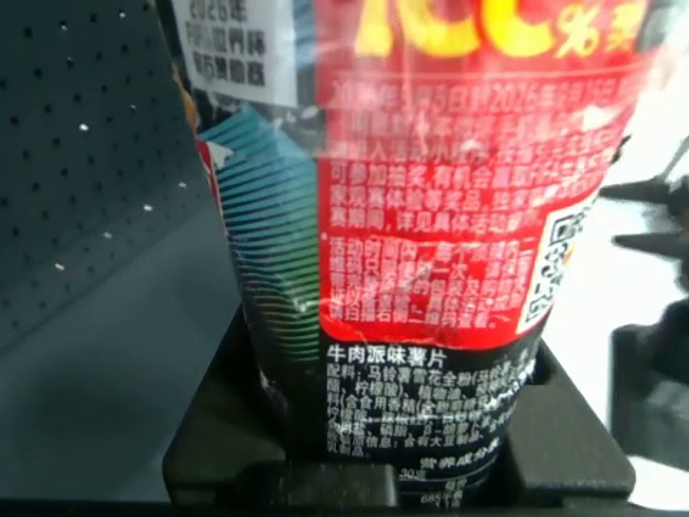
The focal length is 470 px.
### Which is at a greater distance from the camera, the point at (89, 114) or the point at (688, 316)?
the point at (688, 316)

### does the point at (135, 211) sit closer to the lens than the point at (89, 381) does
no

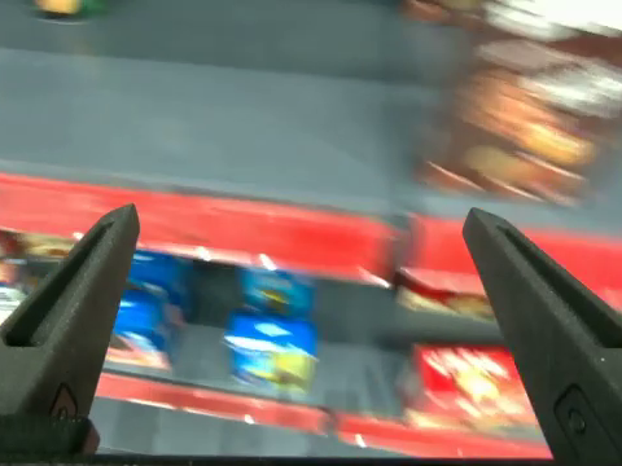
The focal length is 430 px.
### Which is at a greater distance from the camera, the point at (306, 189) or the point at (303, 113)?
the point at (303, 113)

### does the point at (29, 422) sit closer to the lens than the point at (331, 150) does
yes

